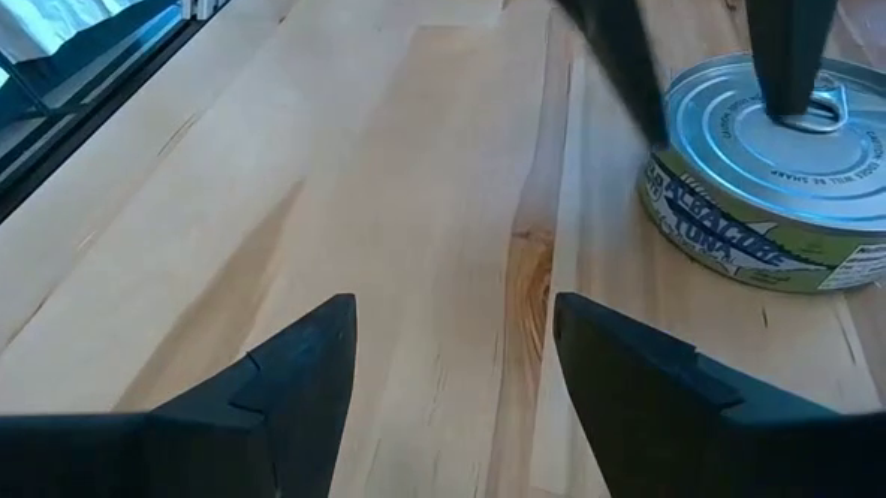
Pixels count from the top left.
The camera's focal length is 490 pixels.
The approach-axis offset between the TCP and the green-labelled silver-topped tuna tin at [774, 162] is 1.7 in.
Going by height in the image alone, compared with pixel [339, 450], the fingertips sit higher.
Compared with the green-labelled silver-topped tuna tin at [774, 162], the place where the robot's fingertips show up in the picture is lower.
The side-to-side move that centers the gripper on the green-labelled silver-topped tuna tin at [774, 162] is 3.7 in to the right.
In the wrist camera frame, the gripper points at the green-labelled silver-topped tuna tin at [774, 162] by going up.
